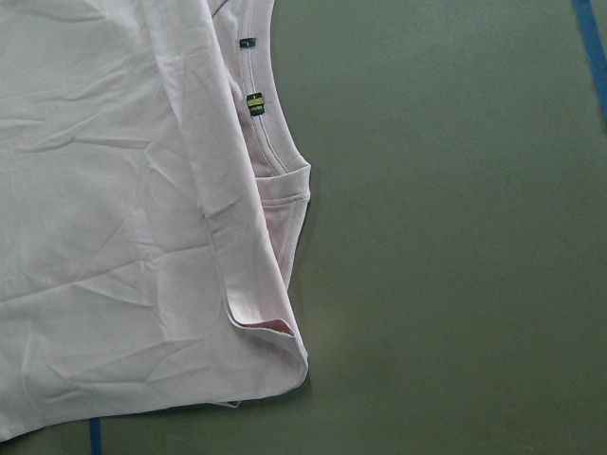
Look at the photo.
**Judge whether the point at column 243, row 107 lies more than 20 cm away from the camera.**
Yes.

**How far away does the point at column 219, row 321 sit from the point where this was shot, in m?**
0.32 m.

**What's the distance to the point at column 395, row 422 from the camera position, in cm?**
28 cm.

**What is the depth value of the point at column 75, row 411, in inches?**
13 in.

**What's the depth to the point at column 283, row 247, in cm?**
31 cm.

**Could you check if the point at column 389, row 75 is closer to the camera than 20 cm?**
No.

